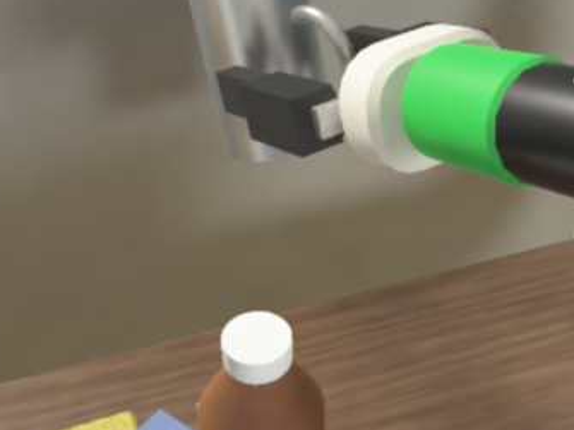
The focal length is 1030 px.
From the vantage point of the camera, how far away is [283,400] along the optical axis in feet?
1.490

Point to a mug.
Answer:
(261,36)

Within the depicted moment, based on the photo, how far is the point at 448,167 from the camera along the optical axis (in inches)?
35.14

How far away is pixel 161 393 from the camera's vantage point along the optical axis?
2.069ft

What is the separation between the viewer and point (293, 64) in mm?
588

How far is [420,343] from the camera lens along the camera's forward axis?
2.142ft

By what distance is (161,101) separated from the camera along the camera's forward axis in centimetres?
76.2

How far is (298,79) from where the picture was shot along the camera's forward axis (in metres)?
0.498

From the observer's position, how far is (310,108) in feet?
1.553
